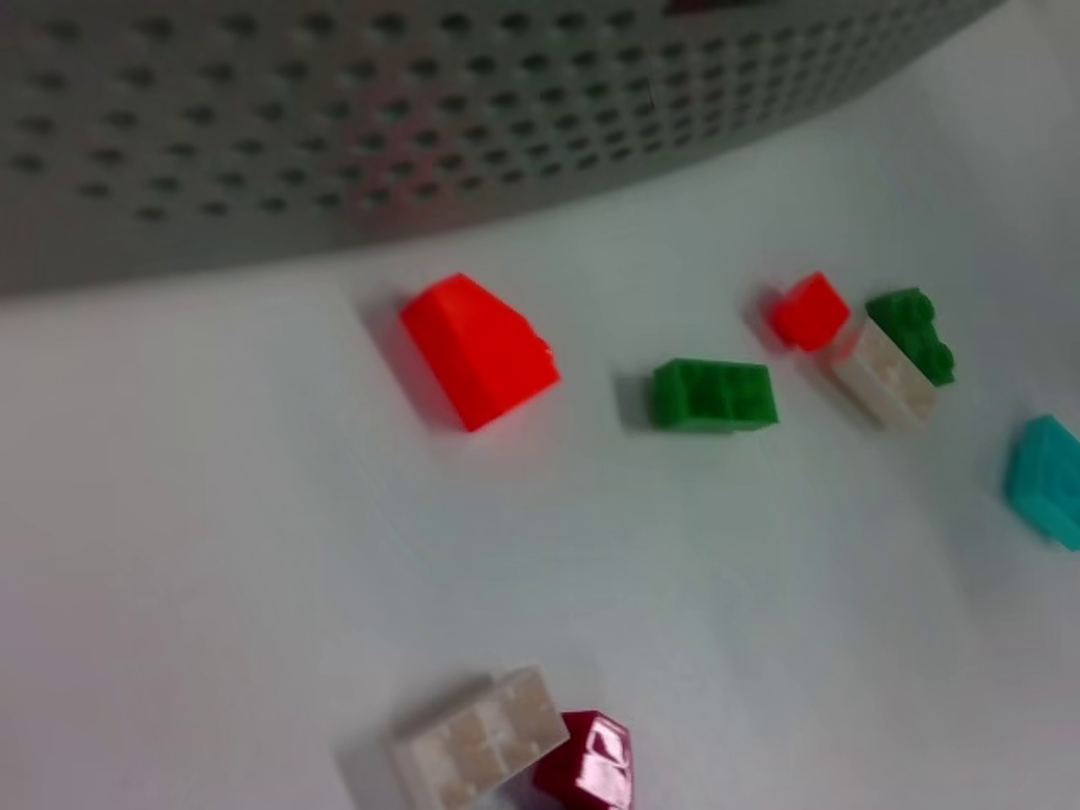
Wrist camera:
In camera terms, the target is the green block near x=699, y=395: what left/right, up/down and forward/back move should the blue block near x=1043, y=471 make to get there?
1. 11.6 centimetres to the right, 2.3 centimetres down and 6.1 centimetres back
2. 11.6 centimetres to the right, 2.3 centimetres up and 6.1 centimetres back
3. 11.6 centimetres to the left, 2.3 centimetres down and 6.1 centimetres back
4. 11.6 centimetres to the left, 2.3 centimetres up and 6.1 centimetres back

4. 11.6 centimetres to the left, 2.3 centimetres up and 6.1 centimetres back

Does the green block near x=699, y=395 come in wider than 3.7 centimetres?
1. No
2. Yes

1. No

